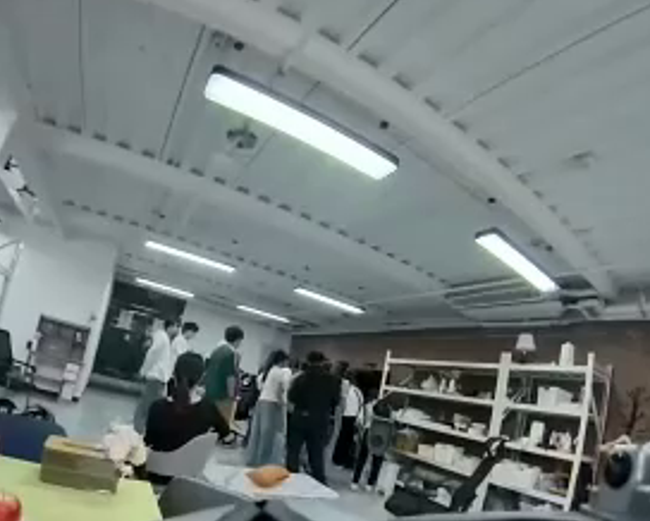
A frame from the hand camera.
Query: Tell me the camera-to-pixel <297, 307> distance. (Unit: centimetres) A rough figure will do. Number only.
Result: 554
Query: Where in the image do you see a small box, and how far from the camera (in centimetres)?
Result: <77, 464>, 66 cm
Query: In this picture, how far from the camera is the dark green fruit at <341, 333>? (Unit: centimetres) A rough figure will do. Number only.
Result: can't see any dark green fruit
